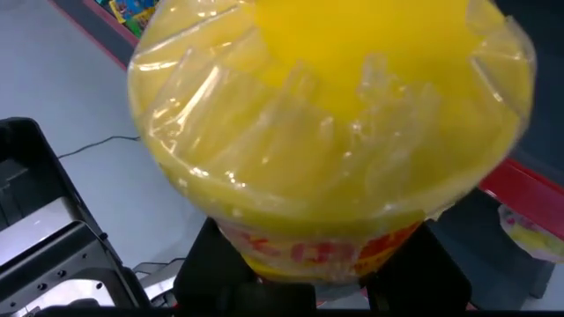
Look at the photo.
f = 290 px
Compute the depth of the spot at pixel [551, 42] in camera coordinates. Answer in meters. 0.31 meters.
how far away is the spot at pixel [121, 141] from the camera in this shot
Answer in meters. 1.35 meters.
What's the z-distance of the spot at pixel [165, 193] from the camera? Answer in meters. 1.23 meters.
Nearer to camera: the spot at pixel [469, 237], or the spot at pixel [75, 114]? The spot at pixel [469, 237].
